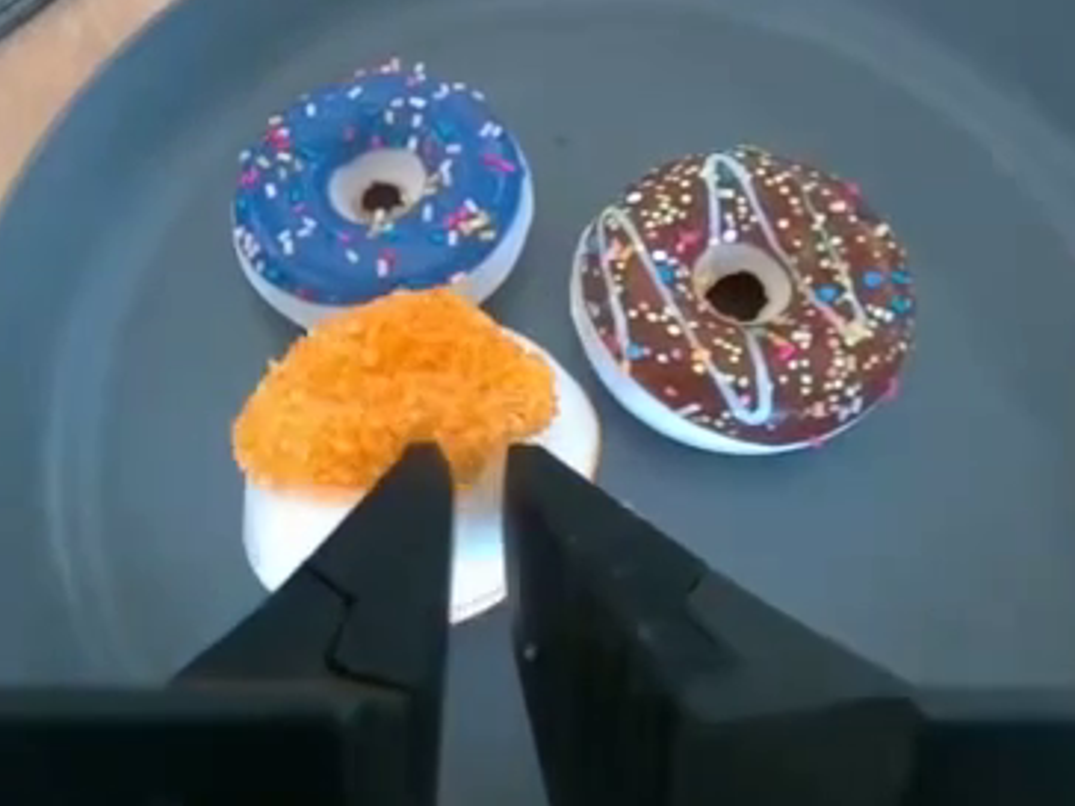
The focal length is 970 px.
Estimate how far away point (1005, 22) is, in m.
0.160
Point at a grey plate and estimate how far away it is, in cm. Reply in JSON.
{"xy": [1067, 524], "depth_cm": 13.2}
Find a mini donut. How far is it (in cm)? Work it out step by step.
Location: (739, 267)
Endpoints: (578, 331), (907, 273)
Apparent size = sqrt((907 - 578)^2 + (331 - 273)^2) = 334 px
Actual size ≈ 4.6 cm
Depth = focal length * actual size / apparent size = 970 * 4.6 / 334 = 13.4 cm
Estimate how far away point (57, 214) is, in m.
0.160
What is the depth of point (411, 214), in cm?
14.8
